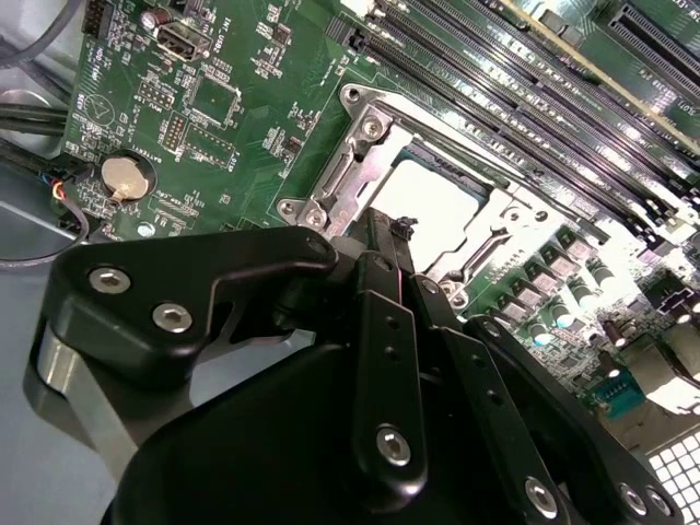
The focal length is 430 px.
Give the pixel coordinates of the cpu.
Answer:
(438, 203)

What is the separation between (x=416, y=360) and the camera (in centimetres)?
8.4

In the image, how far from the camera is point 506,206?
0.178 m

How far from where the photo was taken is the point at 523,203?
0.179m

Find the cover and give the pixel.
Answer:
(377, 141)

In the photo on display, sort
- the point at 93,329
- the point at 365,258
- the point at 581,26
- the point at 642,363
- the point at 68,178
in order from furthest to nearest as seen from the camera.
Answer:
the point at 642,363 → the point at 68,178 → the point at 581,26 → the point at 365,258 → the point at 93,329

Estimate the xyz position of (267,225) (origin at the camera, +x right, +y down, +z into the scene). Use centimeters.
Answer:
(-3.7, -1.6, 19.7)

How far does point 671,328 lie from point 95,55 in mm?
282

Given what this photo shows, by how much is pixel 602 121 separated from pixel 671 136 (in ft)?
0.084

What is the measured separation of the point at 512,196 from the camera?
17.6 centimetres

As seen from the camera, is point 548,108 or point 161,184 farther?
point 161,184

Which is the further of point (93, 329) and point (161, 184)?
point (161, 184)

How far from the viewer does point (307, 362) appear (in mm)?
82

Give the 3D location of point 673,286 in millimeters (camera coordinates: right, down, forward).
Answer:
(145, 12, 191)

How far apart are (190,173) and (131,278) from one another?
123 mm

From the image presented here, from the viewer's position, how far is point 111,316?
0.214 feet

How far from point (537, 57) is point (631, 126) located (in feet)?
0.150

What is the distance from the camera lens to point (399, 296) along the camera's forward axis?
0.110 meters

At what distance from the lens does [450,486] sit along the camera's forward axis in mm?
69
